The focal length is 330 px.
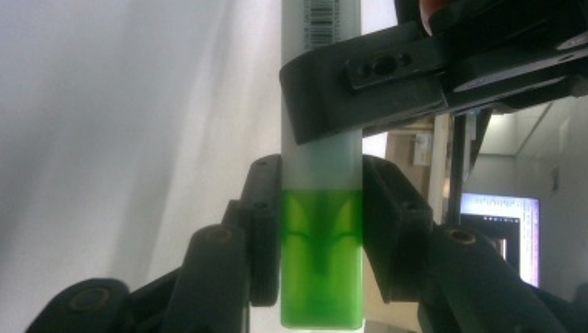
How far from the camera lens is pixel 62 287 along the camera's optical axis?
0.285 ft

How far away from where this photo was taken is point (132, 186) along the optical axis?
4.13 inches

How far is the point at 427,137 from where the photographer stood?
5.003 ft

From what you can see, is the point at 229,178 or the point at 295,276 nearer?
the point at 295,276

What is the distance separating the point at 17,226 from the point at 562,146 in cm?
425.0

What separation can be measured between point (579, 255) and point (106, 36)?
12.652 feet

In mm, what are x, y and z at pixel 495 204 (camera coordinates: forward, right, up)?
(3387, 2036, -388)

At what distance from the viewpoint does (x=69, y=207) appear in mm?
87

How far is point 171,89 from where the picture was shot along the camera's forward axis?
0.383 ft

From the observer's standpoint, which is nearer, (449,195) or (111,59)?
(111,59)

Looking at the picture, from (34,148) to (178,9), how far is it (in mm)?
67

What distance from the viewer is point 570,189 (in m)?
3.100

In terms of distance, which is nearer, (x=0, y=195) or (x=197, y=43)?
(x=0, y=195)

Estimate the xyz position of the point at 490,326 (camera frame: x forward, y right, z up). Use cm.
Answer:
(4.7, 2.7, -2.2)

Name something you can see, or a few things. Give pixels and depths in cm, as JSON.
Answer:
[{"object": "green cap", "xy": [320, 269], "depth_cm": 7.9}]

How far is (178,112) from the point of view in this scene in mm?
120

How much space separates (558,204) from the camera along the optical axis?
3218 mm

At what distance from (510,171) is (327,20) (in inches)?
168.11
